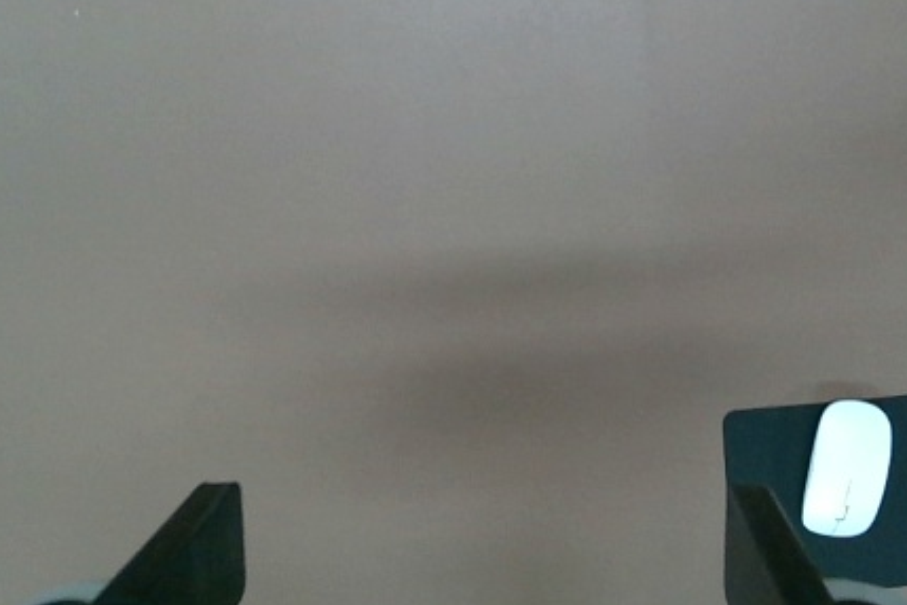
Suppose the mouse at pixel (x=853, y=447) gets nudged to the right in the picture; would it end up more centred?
No
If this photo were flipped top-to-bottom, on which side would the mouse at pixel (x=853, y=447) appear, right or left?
Right
